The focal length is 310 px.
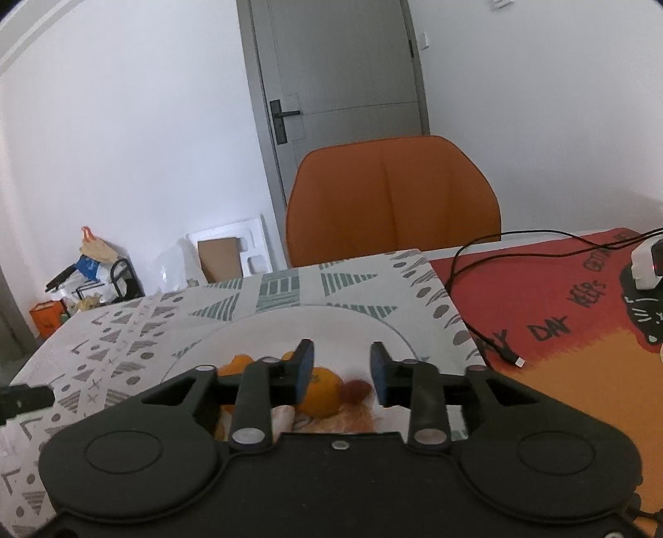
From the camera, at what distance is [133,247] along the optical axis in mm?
1635

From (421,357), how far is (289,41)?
164.4 centimetres

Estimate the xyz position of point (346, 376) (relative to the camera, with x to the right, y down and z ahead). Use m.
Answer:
(0.005, 0.083, 0.240)

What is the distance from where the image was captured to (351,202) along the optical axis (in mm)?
677

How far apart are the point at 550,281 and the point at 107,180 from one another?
2.103 m

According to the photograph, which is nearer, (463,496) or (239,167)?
(463,496)

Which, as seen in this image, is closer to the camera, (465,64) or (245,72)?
(465,64)

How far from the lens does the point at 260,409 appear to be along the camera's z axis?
0.067 metres

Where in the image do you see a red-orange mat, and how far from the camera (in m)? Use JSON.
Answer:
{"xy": [559, 306], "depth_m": 0.291}

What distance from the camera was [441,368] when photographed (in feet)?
0.777

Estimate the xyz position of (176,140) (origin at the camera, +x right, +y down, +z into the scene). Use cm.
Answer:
(-89.9, -73.4, 141.7)

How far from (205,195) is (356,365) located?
1.609m

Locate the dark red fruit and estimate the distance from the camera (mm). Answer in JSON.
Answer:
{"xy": [357, 391], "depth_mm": 215}

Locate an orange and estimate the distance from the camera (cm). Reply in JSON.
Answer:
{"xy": [321, 393], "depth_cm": 20.7}

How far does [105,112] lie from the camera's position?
125.8 cm

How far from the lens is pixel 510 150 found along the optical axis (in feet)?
2.882

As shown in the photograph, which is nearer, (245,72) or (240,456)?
(240,456)

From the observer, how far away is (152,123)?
1.351 metres

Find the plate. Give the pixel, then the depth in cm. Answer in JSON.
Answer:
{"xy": [344, 327], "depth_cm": 27.5}

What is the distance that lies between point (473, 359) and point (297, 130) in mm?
1514

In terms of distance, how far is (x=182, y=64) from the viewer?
1233mm

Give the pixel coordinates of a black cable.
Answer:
(482, 258)
